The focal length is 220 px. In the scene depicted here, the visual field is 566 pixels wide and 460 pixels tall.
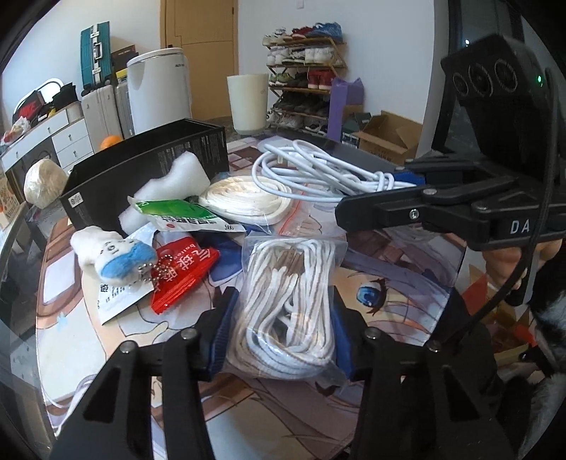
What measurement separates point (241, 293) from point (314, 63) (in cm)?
167.1

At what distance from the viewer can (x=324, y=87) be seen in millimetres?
1281

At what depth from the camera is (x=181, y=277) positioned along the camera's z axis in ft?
0.412

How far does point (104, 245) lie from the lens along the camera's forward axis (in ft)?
0.330

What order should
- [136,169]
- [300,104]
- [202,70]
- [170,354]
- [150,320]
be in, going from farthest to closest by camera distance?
[202,70] > [300,104] > [136,169] > [150,320] > [170,354]

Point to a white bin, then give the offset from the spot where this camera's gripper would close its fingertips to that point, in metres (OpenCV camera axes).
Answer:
(247,103), offset (-0.067, -0.292, 0.233)

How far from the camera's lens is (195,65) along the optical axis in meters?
1.706

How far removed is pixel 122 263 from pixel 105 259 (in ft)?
0.044

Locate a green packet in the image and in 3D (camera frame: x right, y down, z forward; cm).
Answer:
(183, 216), at (-7.3, -1.4, 15.0)

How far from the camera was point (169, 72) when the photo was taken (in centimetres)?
29.9

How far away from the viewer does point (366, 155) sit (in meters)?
0.345

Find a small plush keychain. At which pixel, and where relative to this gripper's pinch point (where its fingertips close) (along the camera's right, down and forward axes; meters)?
(109, 255), offset (-0.096, -0.024, -0.038)

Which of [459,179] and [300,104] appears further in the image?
[300,104]

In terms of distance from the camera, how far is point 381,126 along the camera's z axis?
1224 millimetres

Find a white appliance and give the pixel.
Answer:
(159, 88)

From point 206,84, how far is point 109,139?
7.483ft

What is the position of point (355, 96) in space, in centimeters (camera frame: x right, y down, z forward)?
(52.1, -98.6, 124.7)

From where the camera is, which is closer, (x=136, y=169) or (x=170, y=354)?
(x=170, y=354)

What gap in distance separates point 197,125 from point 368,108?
1577 mm

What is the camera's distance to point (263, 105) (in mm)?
384

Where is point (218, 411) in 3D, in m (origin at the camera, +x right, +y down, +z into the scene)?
(-0.034, 0.093, 0.083)

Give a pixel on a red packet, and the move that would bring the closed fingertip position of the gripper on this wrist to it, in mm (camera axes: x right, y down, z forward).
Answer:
(183,276), offset (-62, -9, -3)

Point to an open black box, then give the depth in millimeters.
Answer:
[148,166], 155 millimeters
